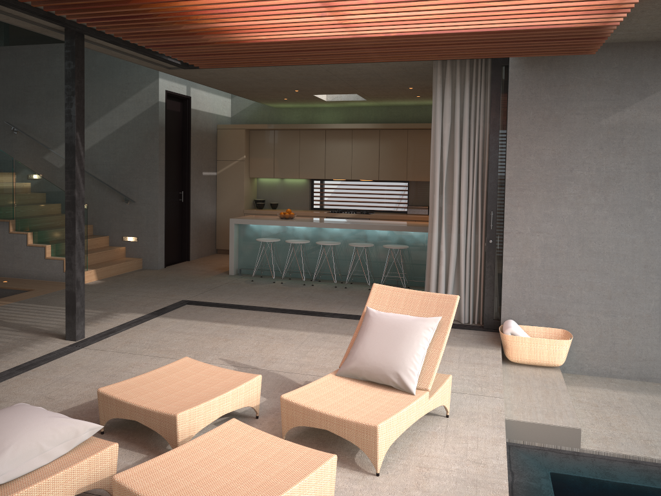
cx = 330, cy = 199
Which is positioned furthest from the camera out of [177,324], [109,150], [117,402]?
[109,150]

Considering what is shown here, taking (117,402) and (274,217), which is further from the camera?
(274,217)

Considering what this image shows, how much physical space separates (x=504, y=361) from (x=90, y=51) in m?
8.13

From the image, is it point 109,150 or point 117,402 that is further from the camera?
point 109,150

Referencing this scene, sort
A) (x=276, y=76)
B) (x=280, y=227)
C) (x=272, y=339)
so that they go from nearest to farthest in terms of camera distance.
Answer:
(x=272, y=339) → (x=276, y=76) → (x=280, y=227)

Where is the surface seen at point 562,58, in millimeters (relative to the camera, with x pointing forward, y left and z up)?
(5628, -2289, 1397)

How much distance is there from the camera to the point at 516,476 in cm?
376

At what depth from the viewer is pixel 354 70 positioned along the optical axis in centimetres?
720

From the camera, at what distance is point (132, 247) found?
9556 mm

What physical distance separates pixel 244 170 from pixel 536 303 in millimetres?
6767

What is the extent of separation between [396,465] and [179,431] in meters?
1.24

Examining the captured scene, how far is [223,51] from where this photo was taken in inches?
211

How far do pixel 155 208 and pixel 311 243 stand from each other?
269 cm

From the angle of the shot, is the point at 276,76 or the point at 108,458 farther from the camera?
the point at 276,76

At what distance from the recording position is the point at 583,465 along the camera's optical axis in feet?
12.9

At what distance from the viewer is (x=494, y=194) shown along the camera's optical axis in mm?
6051

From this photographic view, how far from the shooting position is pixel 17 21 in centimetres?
512

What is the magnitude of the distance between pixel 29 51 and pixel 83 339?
6.62 m

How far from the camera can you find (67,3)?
12.7 feet

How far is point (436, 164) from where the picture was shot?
20.9 ft

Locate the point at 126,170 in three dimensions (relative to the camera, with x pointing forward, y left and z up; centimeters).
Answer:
(953, 341, 49)

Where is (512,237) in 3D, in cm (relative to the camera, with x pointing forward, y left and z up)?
(582, -186, -38)

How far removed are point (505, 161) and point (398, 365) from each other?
3.10 meters
